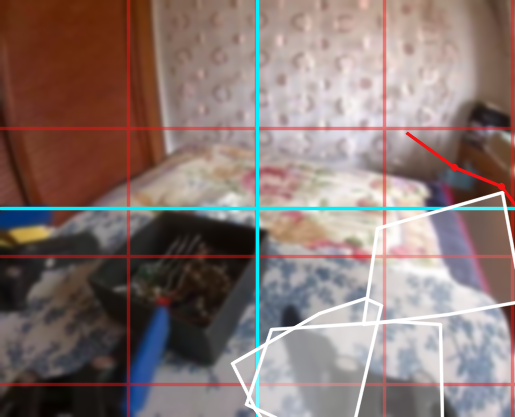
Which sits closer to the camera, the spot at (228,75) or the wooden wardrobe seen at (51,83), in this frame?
the wooden wardrobe seen at (51,83)

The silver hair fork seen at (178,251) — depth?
about 281 mm

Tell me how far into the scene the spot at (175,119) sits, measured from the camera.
about 2233 mm

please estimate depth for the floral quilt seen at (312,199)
about 1053 mm

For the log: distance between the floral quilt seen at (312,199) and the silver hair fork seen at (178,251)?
about 835 mm

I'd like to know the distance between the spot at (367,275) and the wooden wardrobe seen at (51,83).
about 1105 mm

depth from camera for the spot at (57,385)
about 49 mm

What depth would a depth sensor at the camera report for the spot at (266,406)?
about 159 mm

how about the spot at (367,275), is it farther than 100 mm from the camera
yes

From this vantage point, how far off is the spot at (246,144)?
about 2194 mm

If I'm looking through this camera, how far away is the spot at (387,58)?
about 1539 mm

